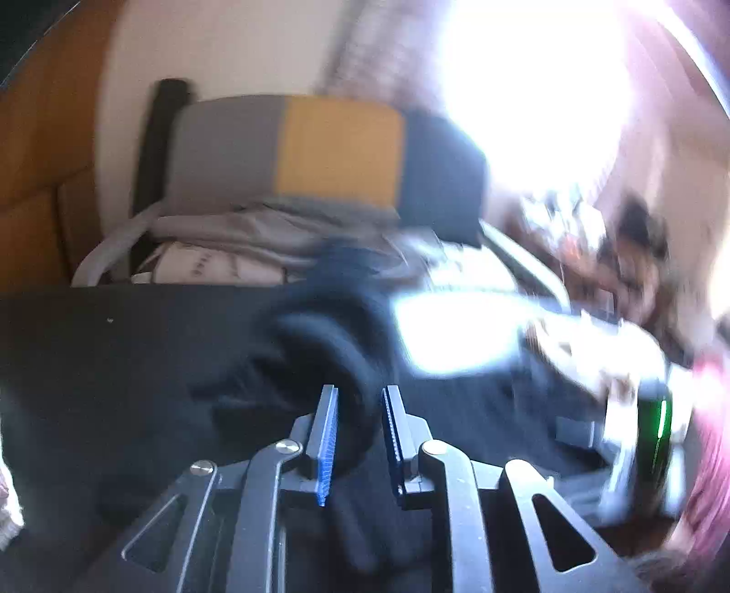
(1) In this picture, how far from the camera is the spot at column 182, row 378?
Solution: 23.9 centimetres
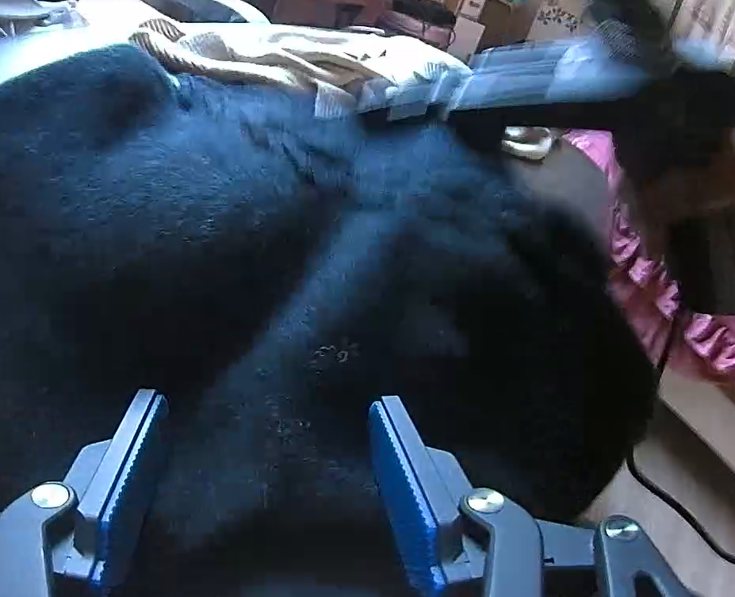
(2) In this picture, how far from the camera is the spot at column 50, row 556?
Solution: 5.6 centimetres
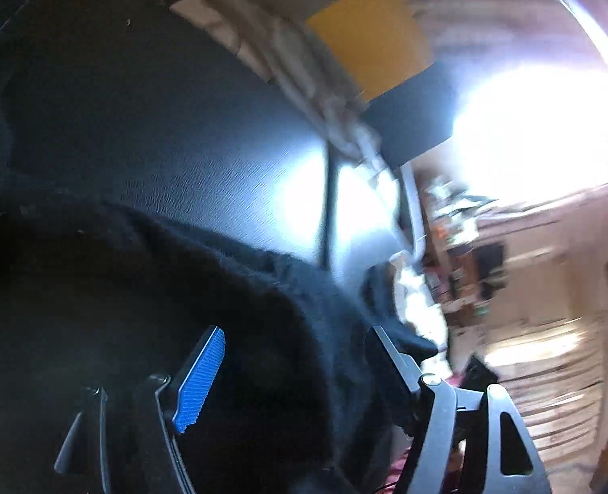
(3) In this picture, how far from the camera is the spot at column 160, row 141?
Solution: 14.7 centimetres
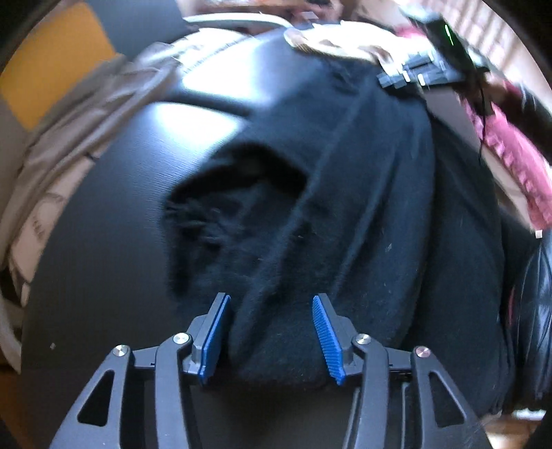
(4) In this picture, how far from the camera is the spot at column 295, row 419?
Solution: 12.3 centimetres
